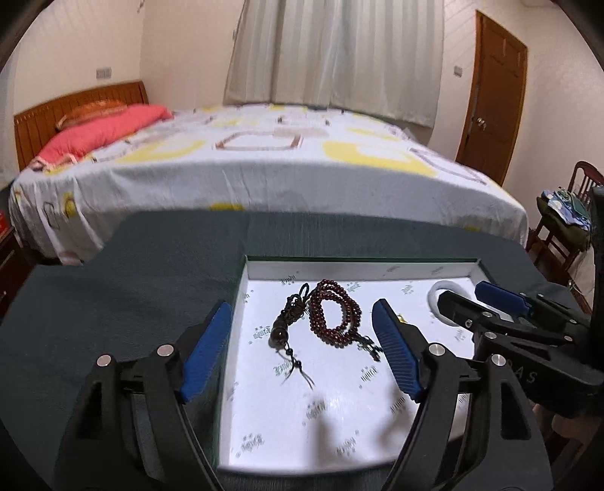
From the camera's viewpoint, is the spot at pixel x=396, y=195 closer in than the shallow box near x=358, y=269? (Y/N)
N.
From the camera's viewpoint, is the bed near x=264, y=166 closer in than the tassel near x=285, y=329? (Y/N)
N.
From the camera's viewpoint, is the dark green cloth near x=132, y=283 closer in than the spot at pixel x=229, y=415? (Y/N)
N.
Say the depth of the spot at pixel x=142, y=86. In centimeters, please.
Roughly 129 cm from the viewpoint.
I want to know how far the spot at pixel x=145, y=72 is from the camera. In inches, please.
Close to 49 in.
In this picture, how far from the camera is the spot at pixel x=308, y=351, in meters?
It's about 0.20 m away.
